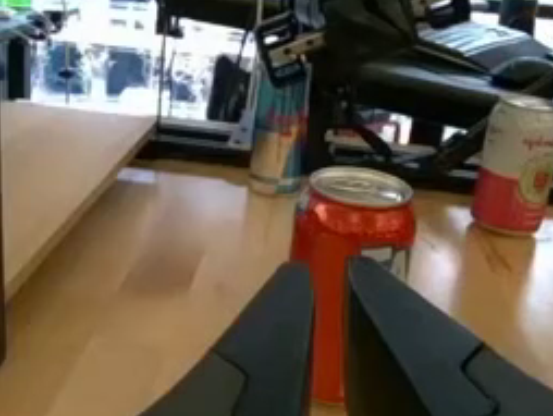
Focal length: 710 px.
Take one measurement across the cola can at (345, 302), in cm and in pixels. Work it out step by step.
Actual size ≈ 12.8 cm
Edge pixels: (333, 400), (362, 169)
Size in pixels = √((362 - 333)² + (400 - 169)²) = 233 px
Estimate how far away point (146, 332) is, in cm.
44.3
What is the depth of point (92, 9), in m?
3.19
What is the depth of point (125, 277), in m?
0.51
